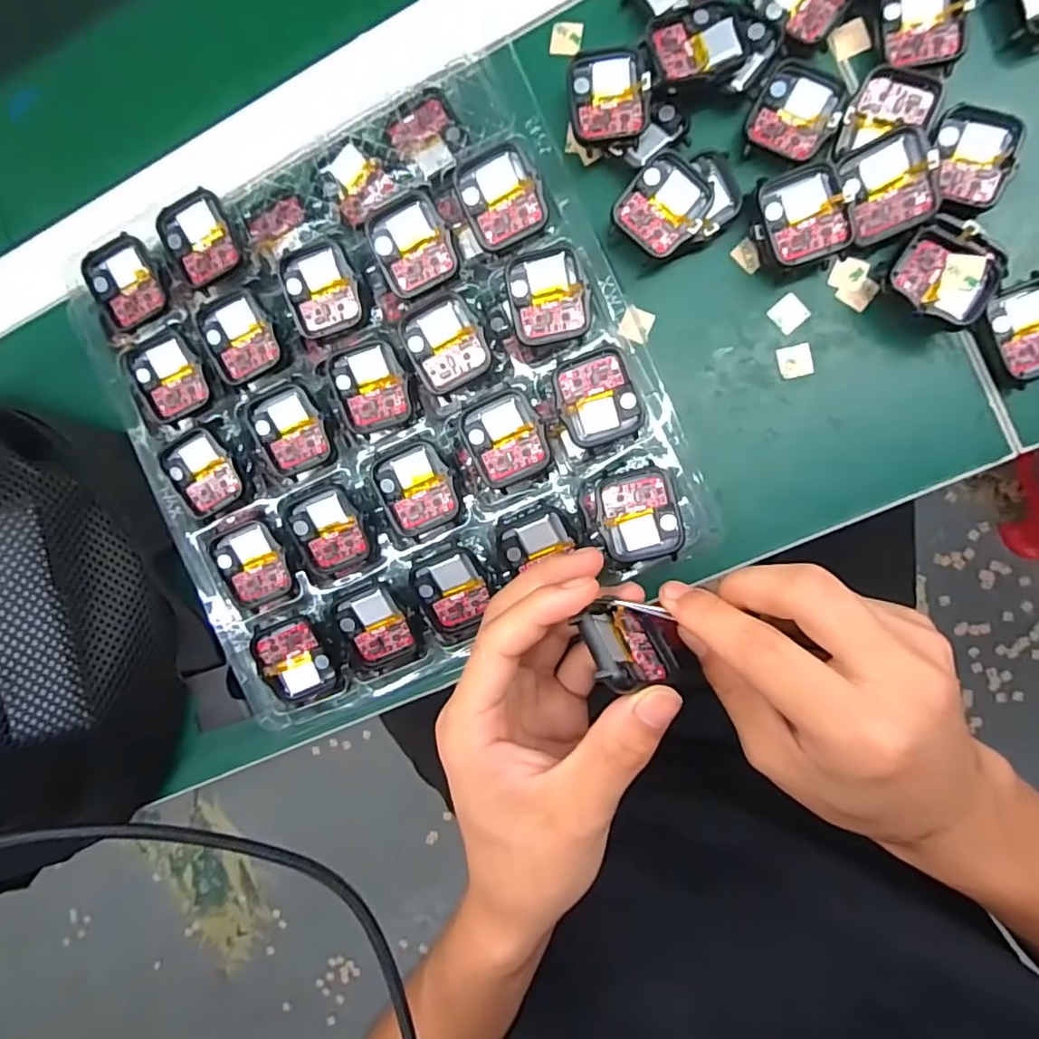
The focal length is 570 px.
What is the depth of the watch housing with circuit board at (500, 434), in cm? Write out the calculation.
Edge pixels: (488, 401), (525, 480)
Actual size ≈ 4.3 cm
Size in the image = √((525 - 488)² + (480 - 401)²) = 87 px
Depth = focal length × actual size / size in the image = 570 × 4.3 / 87 = 28.2 cm
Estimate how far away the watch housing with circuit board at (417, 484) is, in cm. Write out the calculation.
Edge pixels: (400, 452), (435, 529)
Actual size ≈ 4.3 cm
Size in the image = √((435 - 400)² + (529 - 452)²) = 85 px
Depth = focal length × actual size / size in the image = 570 × 4.3 / 85 = 28.8 cm
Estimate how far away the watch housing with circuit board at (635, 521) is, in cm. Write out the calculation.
Edge pixels: (629, 471), (651, 560)
Actual size ≈ 4.4 cm
Size in the image = √((651 - 629)² + (560 - 471)²) = 92 px
Depth = focal length × actual size / size in the image = 570 × 4.4 / 92 = 27.3 cm
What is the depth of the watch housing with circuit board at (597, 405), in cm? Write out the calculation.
Edge pixels: (579, 357), (613, 442)
Actual size ≈ 4.4 cm
Size in the image = √((613 - 579)² + (442 - 357)²) = 92 px
Depth = focal length × actual size / size in the image = 570 × 4.4 / 92 = 27.3 cm
